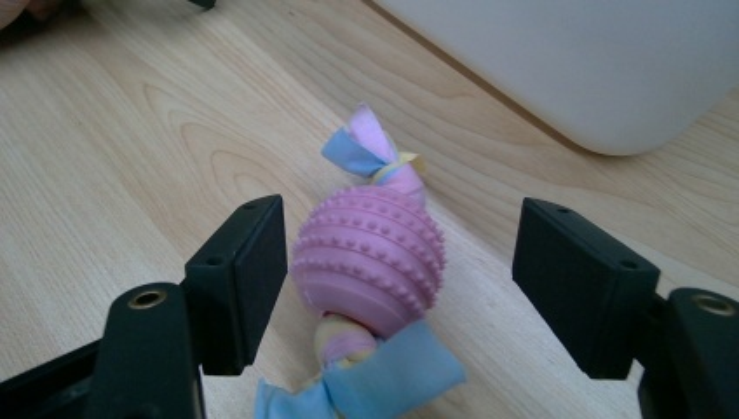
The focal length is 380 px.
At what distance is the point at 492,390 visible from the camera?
0.149m

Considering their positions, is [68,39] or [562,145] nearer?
[562,145]

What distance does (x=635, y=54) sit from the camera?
0.477ft

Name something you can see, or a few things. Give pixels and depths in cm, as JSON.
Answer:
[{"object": "toy", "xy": [370, 262], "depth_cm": 11.9}]

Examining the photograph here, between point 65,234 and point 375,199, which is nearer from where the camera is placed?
point 375,199

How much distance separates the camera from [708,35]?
0.425 feet

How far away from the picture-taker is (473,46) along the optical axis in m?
0.207

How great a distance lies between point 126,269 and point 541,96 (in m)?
0.220

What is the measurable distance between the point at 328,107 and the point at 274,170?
0.051 m

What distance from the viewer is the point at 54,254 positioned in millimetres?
182

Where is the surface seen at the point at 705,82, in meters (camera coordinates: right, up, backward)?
(0.133, 0.050, -0.150)

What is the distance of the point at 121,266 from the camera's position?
0.178m

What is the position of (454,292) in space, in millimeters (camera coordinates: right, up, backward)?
(38, -37, -168)

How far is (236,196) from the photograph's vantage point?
0.636 feet

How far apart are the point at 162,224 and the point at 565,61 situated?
205 millimetres

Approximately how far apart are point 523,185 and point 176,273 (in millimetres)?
174

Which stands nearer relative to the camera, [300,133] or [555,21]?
[555,21]

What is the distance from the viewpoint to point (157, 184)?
199mm
